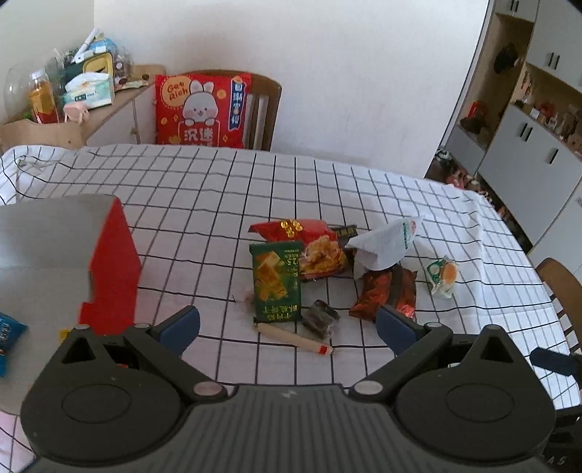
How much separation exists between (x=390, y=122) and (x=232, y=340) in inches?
44.94

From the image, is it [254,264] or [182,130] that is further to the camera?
[182,130]

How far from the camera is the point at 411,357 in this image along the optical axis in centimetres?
7.1

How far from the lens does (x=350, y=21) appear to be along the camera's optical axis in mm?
774

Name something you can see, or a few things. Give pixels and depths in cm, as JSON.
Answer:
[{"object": "white pouch", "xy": [386, 244], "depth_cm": 29.6}, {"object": "green packet", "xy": [277, 282], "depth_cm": 26.6}, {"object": "red chip bag", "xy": [317, 247], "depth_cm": 29.1}, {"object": "red box", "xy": [115, 269], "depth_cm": 21.7}, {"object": "checked tablecloth", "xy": [203, 189], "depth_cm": 41.5}]

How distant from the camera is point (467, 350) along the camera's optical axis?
0.077 m

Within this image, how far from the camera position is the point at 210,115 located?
0.875 metres

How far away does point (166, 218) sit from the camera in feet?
1.184

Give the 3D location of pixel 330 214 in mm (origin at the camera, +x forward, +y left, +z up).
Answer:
(419, -60, 34)

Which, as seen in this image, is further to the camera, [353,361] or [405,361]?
[353,361]

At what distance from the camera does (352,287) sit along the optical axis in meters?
0.327

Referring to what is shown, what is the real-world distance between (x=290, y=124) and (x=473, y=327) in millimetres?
1015

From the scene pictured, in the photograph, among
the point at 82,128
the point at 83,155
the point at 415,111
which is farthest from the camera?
the point at 415,111

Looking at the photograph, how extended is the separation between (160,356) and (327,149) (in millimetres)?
1199

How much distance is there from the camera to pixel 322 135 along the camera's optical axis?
1.128 meters

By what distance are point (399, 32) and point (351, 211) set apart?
901 mm

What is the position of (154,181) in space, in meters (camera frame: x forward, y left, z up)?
(0.414, 0.228, 0.093)

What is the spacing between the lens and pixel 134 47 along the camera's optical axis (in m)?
0.758
